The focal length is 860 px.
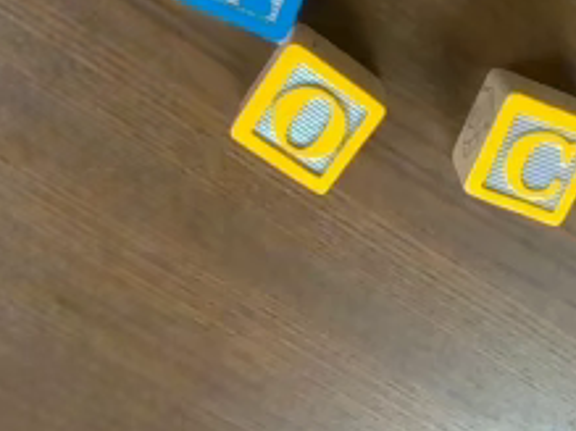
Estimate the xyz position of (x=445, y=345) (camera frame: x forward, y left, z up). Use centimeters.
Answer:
(28.2, -5.3, -4.4)

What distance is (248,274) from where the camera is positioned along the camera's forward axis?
0.277 m

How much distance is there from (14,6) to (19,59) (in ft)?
0.048

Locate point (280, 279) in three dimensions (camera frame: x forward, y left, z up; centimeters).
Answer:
(27.7, 0.2, -2.1)

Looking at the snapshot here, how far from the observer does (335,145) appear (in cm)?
22.8

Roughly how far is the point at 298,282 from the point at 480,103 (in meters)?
0.082

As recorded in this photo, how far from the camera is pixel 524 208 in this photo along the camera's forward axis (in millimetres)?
231

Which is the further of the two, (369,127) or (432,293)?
(432,293)

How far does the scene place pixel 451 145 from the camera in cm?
25.6

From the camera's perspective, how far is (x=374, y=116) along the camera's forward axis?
0.736ft

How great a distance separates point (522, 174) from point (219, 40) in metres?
0.093

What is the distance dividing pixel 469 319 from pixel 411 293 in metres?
0.022

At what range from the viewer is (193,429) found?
0.990ft

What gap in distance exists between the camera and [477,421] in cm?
29.3

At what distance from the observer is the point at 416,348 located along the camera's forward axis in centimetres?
28.4

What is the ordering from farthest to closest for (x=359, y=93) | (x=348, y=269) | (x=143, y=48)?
(x=348, y=269) → (x=143, y=48) → (x=359, y=93)

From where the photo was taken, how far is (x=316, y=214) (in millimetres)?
268

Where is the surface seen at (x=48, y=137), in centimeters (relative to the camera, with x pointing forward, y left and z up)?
(26.5, 7.1, 2.2)

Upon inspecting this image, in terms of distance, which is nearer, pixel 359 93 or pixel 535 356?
pixel 359 93

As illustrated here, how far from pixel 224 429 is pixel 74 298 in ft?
0.229

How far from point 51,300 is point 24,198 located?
3.6 centimetres

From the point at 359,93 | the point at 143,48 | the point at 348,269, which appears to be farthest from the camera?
the point at 348,269
